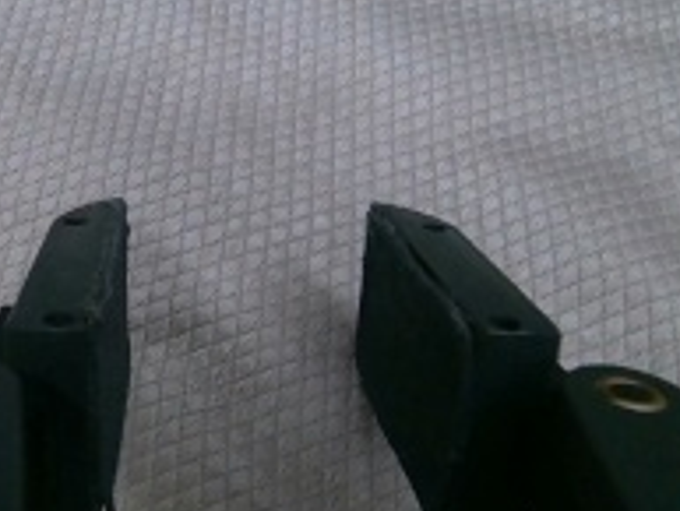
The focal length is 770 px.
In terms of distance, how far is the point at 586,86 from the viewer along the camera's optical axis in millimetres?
144

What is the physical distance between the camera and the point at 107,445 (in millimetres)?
74

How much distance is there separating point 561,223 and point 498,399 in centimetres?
6.5

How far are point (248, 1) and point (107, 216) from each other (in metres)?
0.07

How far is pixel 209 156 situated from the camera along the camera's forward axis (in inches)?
4.86

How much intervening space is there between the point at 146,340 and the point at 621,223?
0.254ft

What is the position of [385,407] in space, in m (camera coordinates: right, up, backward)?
(0.005, -0.017, -0.087)

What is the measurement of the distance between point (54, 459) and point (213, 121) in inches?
2.82

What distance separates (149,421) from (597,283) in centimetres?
7.1

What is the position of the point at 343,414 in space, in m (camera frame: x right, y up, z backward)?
(0.000, -0.022, -0.109)

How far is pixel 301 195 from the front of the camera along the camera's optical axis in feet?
0.41

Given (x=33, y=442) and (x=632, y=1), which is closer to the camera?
(x=33, y=442)

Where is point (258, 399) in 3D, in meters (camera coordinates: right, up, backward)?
(-0.012, -0.020, -0.107)

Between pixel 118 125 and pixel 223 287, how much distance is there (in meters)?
0.03

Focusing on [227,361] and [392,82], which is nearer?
[227,361]

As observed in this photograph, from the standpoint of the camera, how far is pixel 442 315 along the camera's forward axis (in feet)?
0.25

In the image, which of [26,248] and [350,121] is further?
[350,121]

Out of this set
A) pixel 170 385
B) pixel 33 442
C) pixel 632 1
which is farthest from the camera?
pixel 632 1

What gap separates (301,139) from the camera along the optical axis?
128mm

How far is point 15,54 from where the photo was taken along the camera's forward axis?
0.13m

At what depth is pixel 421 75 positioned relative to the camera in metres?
0.14

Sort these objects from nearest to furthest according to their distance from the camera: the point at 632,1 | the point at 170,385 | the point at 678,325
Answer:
the point at 170,385 < the point at 678,325 < the point at 632,1

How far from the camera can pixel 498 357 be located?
0.07 metres
